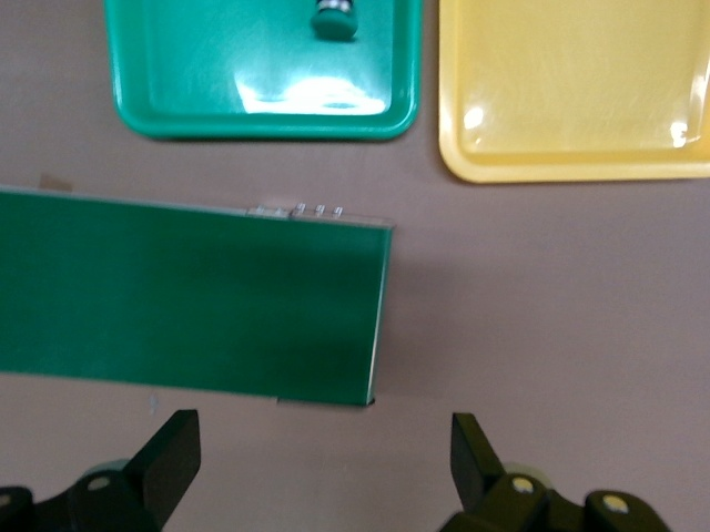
To reach the yellow tray @ 560,89 from the image centre, should the gripper move away from or towards the image's left edge?
a) away from
b) towards
Answer: a
With the camera turning leftward, would whatever is at the centre of the current view leave the shot earlier or later than the yellow tray @ 560,89?
a) later
b) earlier
Answer: a
